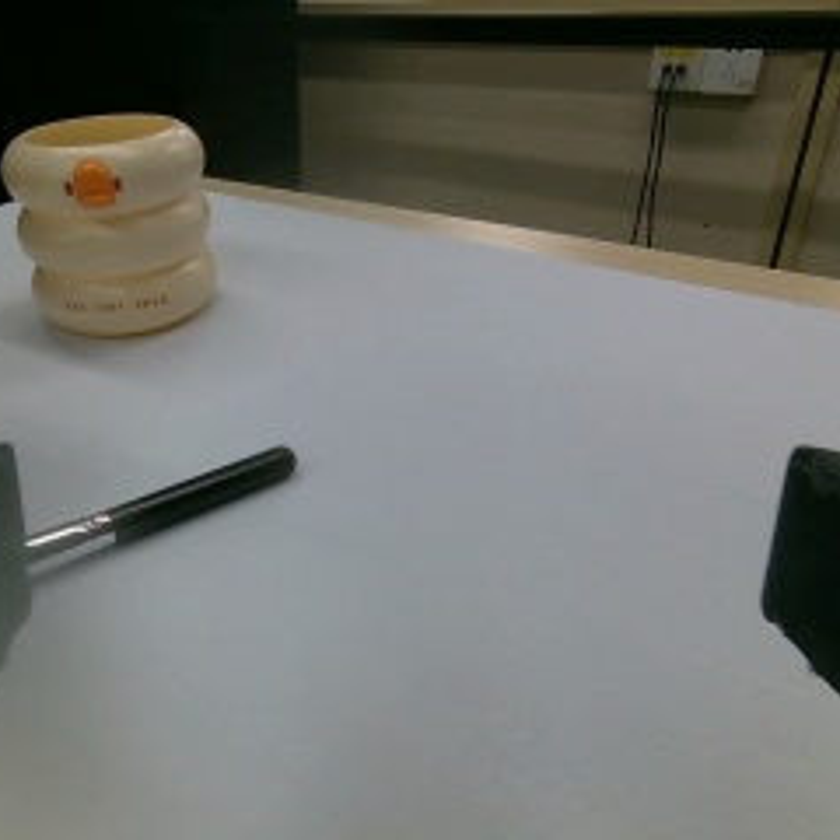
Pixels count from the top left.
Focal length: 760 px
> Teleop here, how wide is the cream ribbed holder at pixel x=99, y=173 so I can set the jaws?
about 9.6 cm
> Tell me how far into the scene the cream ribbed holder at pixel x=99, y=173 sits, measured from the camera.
about 35.4 cm
